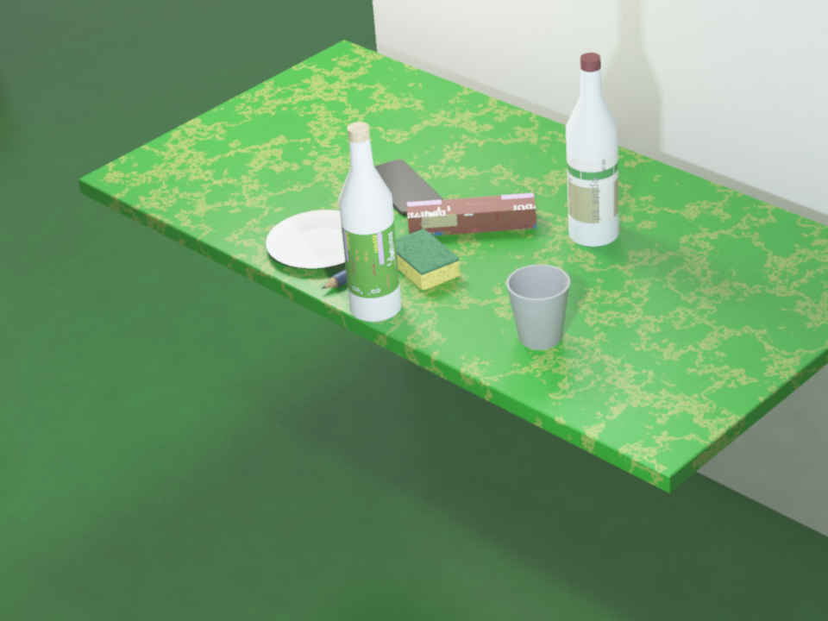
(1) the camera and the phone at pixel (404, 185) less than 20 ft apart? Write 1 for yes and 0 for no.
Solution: 1
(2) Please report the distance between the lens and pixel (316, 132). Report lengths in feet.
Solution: 10.9
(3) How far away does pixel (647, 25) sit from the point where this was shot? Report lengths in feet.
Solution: 10.4
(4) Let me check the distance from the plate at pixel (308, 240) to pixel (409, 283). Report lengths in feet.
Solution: 0.7
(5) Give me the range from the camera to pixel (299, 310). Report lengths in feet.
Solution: 13.5
